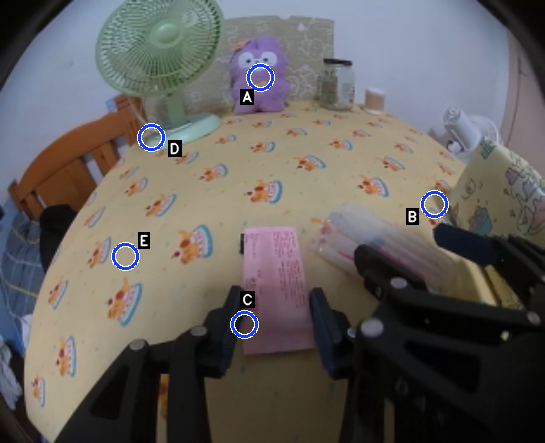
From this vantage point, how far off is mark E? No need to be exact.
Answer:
The scene depth at mark E is 160mm.
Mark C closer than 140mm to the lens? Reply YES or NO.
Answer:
YES
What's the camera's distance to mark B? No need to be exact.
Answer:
From the viewpoint of this photo, mark B is 186mm away.
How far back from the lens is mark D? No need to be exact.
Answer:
Mark D sits 350mm from the camera.
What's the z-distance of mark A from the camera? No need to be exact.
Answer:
The distance between the lens and mark A is 368mm.
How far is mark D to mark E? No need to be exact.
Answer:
distance from mark D to mark E is roughly 322mm
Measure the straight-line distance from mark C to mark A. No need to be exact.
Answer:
The distance of mark C from mark A is about 485mm.
